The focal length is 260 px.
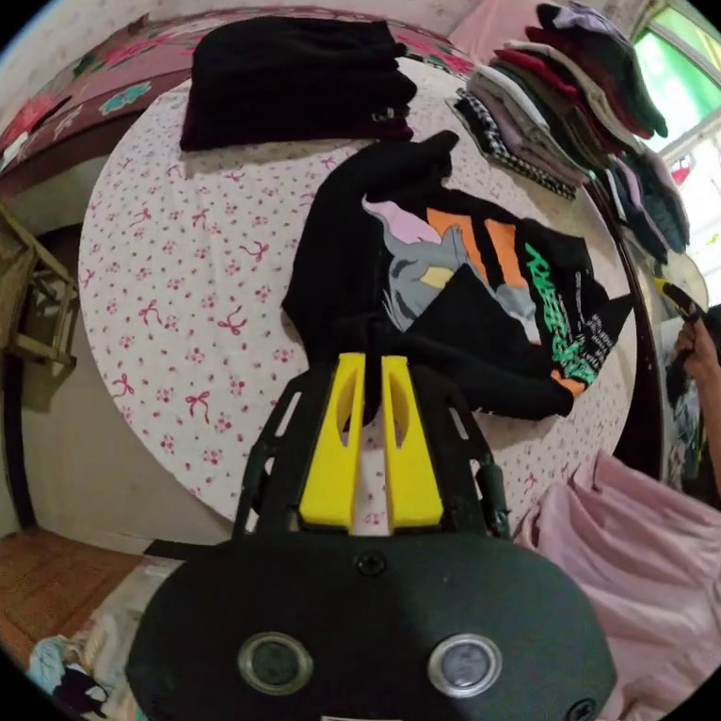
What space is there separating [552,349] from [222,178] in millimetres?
543

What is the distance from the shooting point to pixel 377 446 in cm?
25.7

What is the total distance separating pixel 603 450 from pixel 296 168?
2.358ft

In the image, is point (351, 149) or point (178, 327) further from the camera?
point (351, 149)

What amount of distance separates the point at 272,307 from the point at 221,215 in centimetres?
14.2

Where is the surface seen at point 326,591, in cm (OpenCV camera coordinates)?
(-0.8, 4.7, 4.1)

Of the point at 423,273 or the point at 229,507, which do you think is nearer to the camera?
the point at 229,507

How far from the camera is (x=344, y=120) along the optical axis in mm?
298

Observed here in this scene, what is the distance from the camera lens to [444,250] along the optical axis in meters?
0.33

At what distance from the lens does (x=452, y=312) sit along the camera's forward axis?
1.000 ft

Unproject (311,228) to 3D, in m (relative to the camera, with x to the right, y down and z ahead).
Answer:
(-0.057, -0.149, 0.275)

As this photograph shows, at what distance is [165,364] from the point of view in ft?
0.73

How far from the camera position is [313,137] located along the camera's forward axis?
1.038 feet

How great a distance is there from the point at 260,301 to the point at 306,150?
0.26m

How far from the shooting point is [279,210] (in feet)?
0.94

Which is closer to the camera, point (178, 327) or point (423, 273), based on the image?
point (178, 327)

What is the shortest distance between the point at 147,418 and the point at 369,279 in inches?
10.74

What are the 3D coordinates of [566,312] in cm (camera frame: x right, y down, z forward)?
(36.5, -8.5, 38.0)

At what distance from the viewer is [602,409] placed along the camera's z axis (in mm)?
380

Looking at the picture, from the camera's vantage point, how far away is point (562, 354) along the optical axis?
35.2 cm

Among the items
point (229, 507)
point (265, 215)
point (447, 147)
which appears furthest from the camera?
point (447, 147)

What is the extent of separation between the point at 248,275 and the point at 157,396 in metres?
0.16

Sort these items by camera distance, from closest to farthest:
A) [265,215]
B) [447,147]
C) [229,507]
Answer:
[229,507], [265,215], [447,147]
